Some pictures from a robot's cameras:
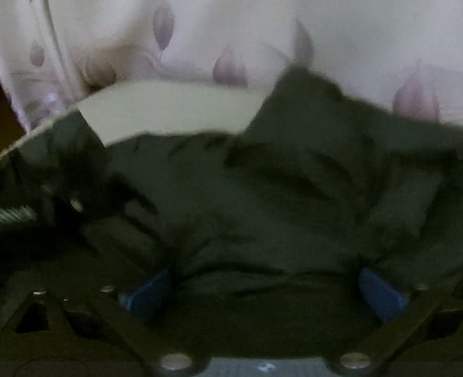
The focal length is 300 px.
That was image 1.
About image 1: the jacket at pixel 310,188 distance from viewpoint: 16.4 cm
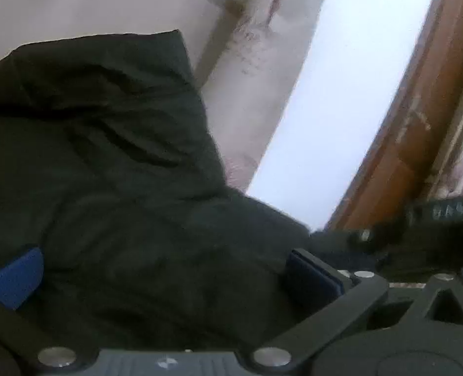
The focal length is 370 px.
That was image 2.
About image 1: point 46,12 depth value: 44.6 cm
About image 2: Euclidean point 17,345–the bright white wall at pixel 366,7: 90.7 cm
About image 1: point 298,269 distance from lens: 14.8 cm
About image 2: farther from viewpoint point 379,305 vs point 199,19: point 199,19
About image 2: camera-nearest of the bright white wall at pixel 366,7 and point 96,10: point 96,10
